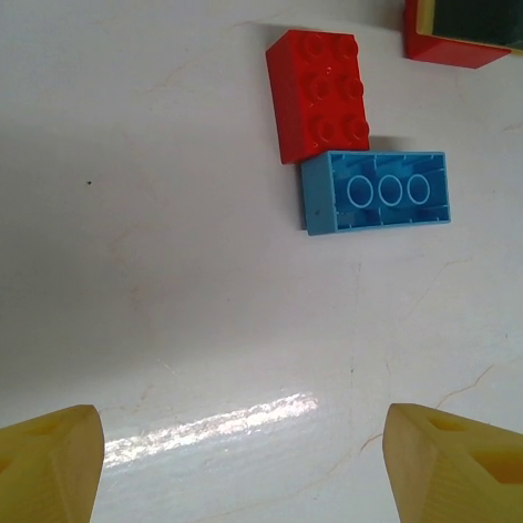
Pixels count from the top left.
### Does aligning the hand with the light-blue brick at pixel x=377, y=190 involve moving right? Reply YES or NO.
YES

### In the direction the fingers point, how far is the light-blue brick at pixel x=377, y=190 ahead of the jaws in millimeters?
~103 millimeters

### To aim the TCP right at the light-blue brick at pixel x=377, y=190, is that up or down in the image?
up

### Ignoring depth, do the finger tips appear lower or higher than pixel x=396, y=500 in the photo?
higher

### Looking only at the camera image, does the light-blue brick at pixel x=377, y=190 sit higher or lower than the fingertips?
higher

